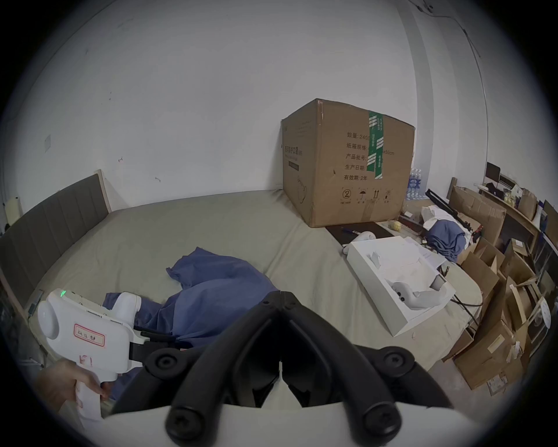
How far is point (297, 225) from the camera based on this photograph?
689 mm

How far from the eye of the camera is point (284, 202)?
929 mm

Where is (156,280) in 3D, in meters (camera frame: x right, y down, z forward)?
(-0.353, 0.164, 0.376)

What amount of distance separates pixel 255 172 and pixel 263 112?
43.2 centimetres

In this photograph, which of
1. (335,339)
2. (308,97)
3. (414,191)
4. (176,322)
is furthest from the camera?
(414,191)

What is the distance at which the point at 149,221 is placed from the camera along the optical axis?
0.731 meters

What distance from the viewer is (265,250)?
0.527 m

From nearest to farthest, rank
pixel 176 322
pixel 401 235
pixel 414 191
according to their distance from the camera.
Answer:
pixel 176 322 < pixel 401 235 < pixel 414 191

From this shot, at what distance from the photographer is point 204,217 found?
2.487ft

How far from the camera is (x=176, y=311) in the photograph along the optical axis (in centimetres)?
26.8

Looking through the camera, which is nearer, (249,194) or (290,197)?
(290,197)

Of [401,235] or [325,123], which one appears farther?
[401,235]

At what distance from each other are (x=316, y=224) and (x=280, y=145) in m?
0.692

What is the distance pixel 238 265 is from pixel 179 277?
0.567 feet

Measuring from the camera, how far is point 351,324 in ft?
0.936

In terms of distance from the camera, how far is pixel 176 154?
3.121 ft

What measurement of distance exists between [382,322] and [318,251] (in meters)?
0.297

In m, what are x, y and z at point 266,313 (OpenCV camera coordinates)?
(-0.006, 0.048, 0.080)

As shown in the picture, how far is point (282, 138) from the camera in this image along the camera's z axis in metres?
1.053

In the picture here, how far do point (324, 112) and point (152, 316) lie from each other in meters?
0.772

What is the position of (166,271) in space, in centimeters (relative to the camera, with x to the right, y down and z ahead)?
(-34.0, 14.6, 41.4)

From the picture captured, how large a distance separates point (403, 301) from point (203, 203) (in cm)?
103.2

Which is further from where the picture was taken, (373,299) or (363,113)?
(363,113)
